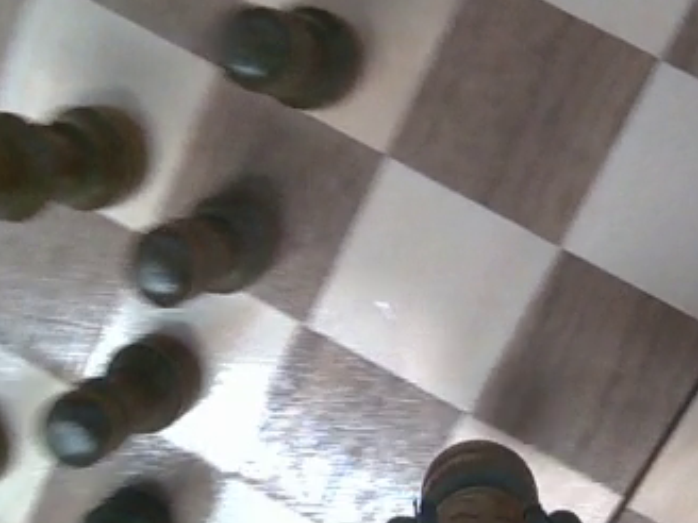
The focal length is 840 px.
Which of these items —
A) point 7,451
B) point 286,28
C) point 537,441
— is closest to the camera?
point 286,28

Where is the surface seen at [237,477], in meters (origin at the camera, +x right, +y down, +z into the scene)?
(-0.019, 0.037, 0.144)

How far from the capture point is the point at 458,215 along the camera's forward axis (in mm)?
126

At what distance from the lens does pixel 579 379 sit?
0.411 feet

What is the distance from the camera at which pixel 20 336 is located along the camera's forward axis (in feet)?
0.494

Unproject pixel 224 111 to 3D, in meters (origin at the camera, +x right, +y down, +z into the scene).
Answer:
(-0.019, -0.023, 0.133)

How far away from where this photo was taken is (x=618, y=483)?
12.6 cm

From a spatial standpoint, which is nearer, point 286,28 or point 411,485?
point 286,28

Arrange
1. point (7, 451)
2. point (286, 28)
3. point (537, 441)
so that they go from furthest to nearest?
point (7, 451), point (537, 441), point (286, 28)

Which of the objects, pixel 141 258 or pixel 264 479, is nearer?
pixel 141 258

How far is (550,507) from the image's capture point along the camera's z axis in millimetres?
130

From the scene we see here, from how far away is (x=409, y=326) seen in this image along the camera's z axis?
0.430 feet

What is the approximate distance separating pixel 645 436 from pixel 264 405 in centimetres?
6.2

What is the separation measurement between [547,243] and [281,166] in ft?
0.141

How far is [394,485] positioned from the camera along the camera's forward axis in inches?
5.38

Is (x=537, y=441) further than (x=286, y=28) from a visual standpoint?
Yes

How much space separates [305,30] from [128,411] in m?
0.061

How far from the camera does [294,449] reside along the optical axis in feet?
0.460

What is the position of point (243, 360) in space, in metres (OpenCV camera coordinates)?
(-0.017, 0.016, 0.140)

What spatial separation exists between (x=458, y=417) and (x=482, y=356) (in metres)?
0.011

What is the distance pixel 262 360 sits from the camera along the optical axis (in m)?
0.139

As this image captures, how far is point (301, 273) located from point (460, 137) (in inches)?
1.31
